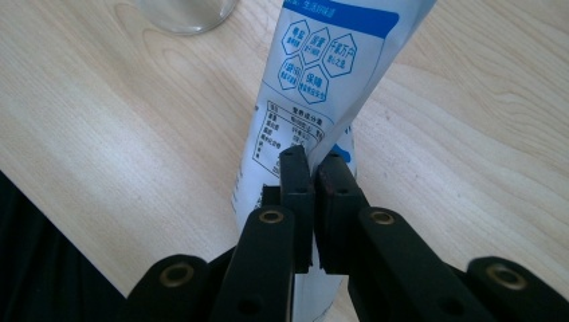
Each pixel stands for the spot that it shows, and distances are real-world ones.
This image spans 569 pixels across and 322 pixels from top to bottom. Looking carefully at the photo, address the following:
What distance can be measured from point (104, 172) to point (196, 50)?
0.109 m

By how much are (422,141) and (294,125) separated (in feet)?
0.433

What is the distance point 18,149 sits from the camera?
20.2 centimetres

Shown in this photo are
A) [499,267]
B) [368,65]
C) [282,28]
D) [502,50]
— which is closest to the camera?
[499,267]

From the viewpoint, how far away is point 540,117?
0.705 ft

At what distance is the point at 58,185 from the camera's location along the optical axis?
0.200 m

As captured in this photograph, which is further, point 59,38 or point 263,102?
point 59,38

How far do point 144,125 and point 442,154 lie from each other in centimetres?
21.4

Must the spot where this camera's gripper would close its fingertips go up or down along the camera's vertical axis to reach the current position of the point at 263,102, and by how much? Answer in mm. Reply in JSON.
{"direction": "up", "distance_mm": 33}

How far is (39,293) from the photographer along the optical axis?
9.23 inches

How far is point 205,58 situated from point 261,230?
179mm

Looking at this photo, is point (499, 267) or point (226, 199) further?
point (226, 199)

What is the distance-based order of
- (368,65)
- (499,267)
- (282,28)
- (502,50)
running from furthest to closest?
(502,50), (282,28), (368,65), (499,267)

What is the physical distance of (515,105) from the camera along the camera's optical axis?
0.215m

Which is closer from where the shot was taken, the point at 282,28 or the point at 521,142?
the point at 282,28

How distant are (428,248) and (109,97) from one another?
0.223 m

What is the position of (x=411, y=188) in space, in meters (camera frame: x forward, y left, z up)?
(0.207, -0.090, -0.020)

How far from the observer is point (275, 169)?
0.443 feet

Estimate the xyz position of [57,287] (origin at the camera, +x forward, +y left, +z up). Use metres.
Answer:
(0.238, 0.186, -0.104)

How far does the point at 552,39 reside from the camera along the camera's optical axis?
0.728ft

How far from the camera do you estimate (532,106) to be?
0.708ft

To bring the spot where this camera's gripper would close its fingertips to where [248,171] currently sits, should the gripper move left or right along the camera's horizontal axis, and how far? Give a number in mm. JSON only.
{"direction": "left", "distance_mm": 27}

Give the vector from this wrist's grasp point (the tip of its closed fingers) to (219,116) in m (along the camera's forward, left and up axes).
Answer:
(0.096, 0.055, 0.039)

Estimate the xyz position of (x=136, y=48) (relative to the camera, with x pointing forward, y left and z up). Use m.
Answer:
(0.212, 0.108, 0.082)

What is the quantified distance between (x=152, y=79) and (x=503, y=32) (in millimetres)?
266

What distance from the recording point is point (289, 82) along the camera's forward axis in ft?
0.379

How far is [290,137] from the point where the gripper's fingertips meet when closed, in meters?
0.021
